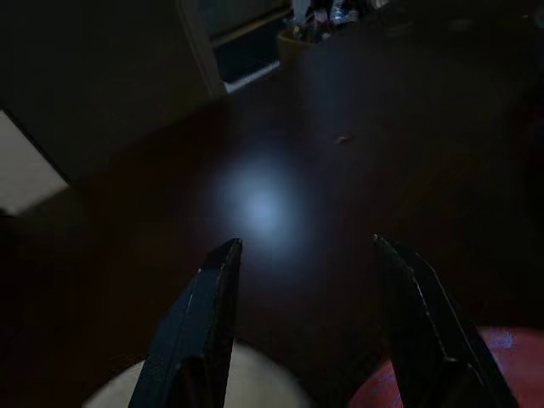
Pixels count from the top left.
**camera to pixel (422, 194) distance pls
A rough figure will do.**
around 32 centimeters

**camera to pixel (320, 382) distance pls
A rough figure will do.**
around 23 centimeters

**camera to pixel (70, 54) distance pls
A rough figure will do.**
around 85 centimeters

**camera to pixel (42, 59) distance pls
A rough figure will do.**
around 84 centimeters

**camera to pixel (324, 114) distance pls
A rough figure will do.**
around 47 centimeters

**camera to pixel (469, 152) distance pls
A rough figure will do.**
around 35 centimeters

